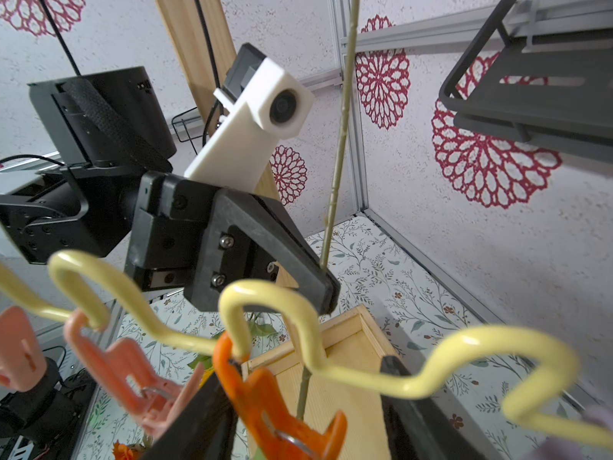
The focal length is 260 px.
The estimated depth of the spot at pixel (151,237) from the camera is 13 centimeters.
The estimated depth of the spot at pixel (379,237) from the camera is 69 centimeters.
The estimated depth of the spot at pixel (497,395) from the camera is 37 centimeters.
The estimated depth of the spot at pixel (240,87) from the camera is 15 centimeters.
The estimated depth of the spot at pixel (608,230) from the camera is 28 centimeters.
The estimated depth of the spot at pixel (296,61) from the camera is 61 centimeters.
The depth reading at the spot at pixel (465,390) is 38 centimeters.
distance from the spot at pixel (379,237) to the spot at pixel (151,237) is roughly 62 centimeters
